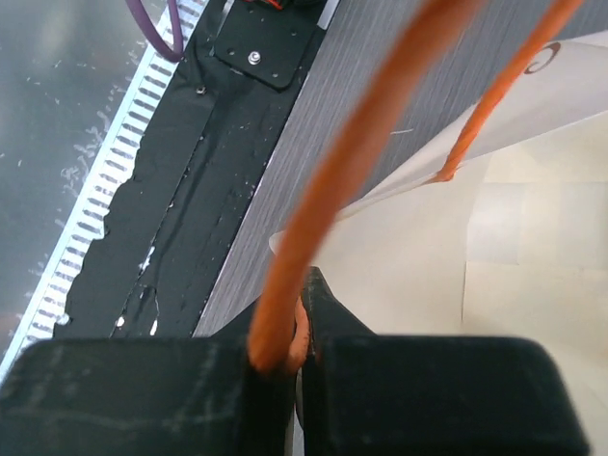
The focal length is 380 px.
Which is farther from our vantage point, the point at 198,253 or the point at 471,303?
the point at 471,303

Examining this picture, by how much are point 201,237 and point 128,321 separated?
9.2 cm

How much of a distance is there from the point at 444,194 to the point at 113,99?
0.996 feet

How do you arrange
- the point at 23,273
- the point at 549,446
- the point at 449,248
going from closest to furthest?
the point at 549,446 → the point at 23,273 → the point at 449,248

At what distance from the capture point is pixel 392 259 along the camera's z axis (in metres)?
0.352

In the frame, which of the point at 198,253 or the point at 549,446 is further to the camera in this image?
the point at 198,253

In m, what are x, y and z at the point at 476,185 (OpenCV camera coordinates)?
(0.167, -0.041, 0.362)

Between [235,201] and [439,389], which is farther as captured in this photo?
[235,201]

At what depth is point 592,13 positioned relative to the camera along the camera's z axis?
1.256 ft

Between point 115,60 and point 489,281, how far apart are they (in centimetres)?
38.7

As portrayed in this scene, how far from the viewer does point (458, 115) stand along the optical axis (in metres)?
0.360

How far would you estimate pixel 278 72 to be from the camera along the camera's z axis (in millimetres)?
324

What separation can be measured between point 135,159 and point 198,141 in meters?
0.053

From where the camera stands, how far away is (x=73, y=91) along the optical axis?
301 millimetres

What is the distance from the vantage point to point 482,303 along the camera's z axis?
1.193 ft

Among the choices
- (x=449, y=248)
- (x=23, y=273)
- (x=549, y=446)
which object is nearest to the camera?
(x=549, y=446)

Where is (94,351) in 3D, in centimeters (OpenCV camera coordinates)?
(-1.9, 1.1, 3.4)

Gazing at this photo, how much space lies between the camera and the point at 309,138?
337mm

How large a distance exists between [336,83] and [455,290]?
8.89 inches

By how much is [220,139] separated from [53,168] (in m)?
0.134

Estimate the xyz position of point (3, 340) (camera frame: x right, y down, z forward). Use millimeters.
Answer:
(-239, 89, 297)

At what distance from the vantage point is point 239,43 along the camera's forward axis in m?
0.318

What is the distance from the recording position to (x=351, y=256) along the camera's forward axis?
34.1 cm
